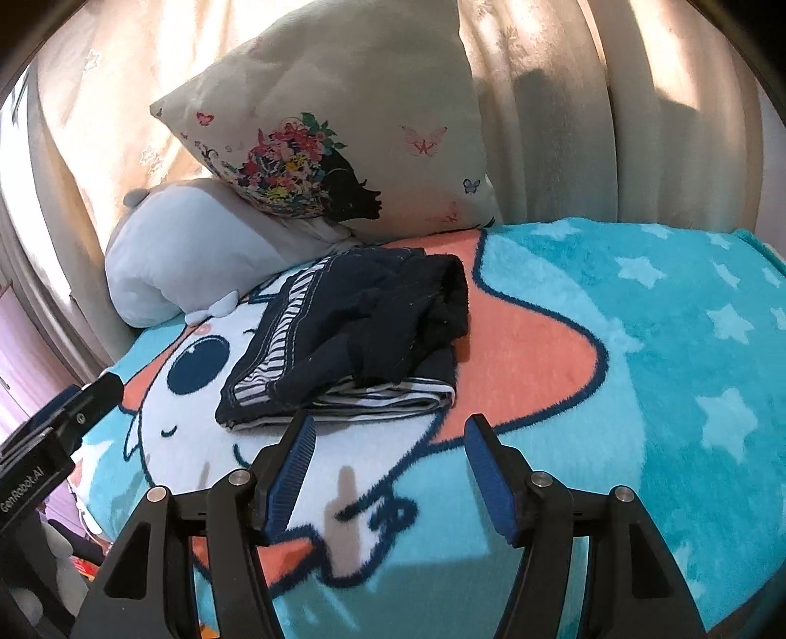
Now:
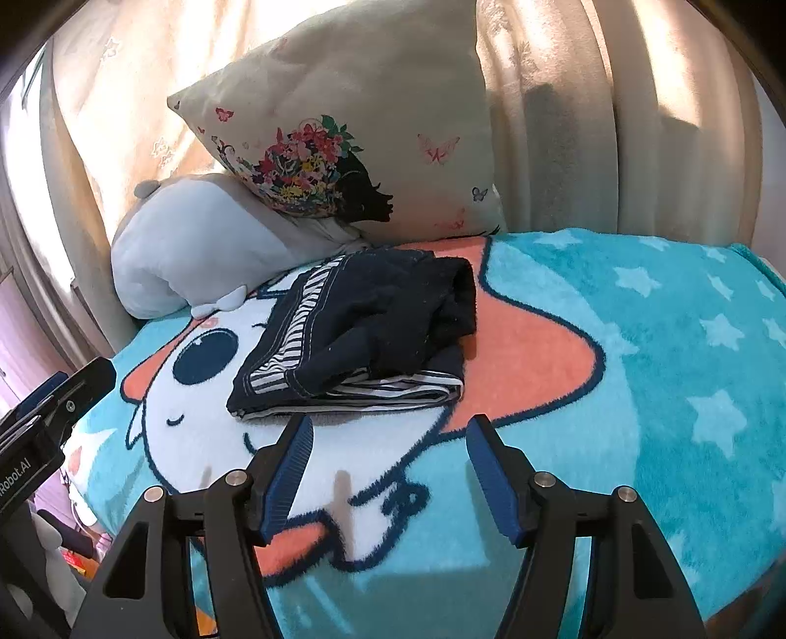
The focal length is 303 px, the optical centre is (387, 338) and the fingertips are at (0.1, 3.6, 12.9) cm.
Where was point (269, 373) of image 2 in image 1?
[253, 385]
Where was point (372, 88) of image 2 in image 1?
[353, 81]
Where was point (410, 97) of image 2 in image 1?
[393, 88]
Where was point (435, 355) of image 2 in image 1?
[425, 359]
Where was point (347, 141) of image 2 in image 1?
[329, 138]
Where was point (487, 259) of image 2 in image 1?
[481, 253]
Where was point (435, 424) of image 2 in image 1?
[425, 434]
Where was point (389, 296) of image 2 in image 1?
[374, 299]
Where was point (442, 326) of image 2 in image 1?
[433, 328]
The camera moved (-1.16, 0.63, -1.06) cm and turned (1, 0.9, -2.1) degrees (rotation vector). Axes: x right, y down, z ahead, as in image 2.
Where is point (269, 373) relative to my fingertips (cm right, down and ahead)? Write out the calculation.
In image 1: (253, 385)
Lens distortion: too large to triangulate
Depth by eye ≈ 16.9 cm
Right of the camera ≈ -7.0 cm
Down from the camera ≈ 2.1 cm
From the fingertips = (right, down, depth) − fingertips = (-7.0, 2.1, 16.9) − (0.1, 3.6, 12.9) = (-7.1, -1.5, 4.0) cm
Would the fingertips close on that exact spot? no
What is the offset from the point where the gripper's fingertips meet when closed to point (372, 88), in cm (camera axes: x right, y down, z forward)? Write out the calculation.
In image 1: (353, 81)
Lens distortion: too large to triangulate
Depth by eye ≈ 19.7 cm
Right of the camera ≈ -1.3 cm
Down from the camera ≈ -21.9 cm
From the fingertips = (right, down, depth) − fingertips = (-1.3, -21.9, 19.7) − (0.1, 3.6, 12.9) = (-1.4, -25.5, 6.8) cm
Would the fingertips close on that exact spot? no
